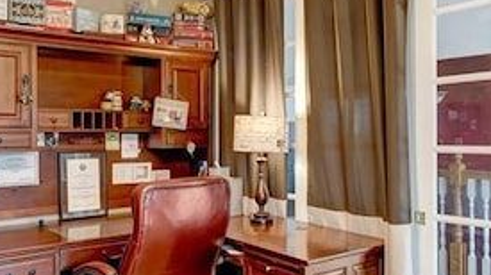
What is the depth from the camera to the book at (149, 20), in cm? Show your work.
Edges: (127, 18), (171, 22)
Physical span across the view ≈ 30.6 cm
Apparent span = √((171 − 127)² + (22 − 18)²) = 44 px
Focal length ≈ 520 px
Distance from the camera = focal length × physical span / apparent span = 520 × 30.6 / 44 = 361.6 cm
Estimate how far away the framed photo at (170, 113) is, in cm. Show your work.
Edges: (152, 113), (188, 113)
Physical span across the view ≈ 24.8 cm
Apparent span = 188 − 152 = 36 px
Distance from the camera = focal length × physical span / apparent span = 520 × 24.8 / 36 = 358.2 cm
